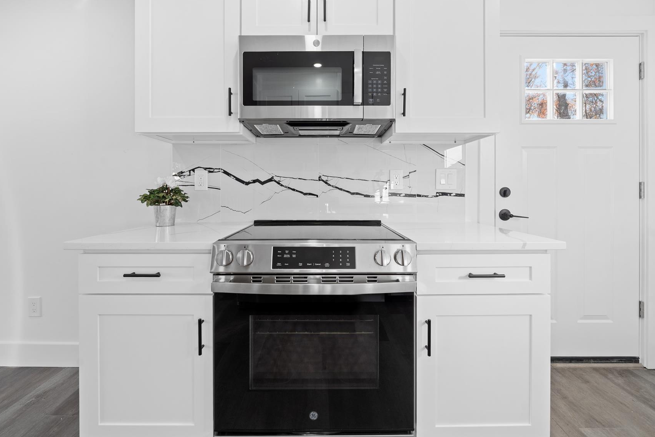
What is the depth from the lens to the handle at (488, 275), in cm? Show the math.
Edge pixels: (467, 275), (505, 275)
Actual size parallel to the image plane ≈ 14.3 cm
Size in pixels = 505 - 467 = 38 px
Focal length ≈ 260 px
Depth = focal length * actual size / size in pixels = 260 * 14.3 / 38 = 97.8 cm
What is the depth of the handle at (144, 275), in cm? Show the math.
Edge pixels: (123, 274), (160, 274)
Actual size parallel to the image plane ≈ 14.4 cm
Size in pixels = 160 - 123 = 37 px
Depth = focal length * actual size / size in pixels = 260 * 14.4 / 37 = 101.2 cm
